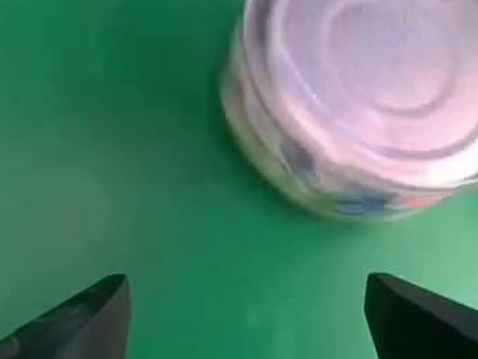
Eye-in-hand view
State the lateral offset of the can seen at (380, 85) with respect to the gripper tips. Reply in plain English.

The side offset from the fingertips to the can seen at (380, 85) works out to 3.4 cm to the right.

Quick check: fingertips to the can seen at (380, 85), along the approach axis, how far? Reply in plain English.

For the fingertips to be even with the can seen at (380, 85), the arm must advance 2.8 cm.

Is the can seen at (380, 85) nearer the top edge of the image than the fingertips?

Yes.

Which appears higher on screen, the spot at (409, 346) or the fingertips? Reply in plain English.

In the picture, the fingertips appear higher than the spot at (409, 346).

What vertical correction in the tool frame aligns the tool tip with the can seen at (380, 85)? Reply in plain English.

In tool coordinates, the vertical delta from the gripper's pointing axis to the can seen at (380, 85) is 4.5 cm up.

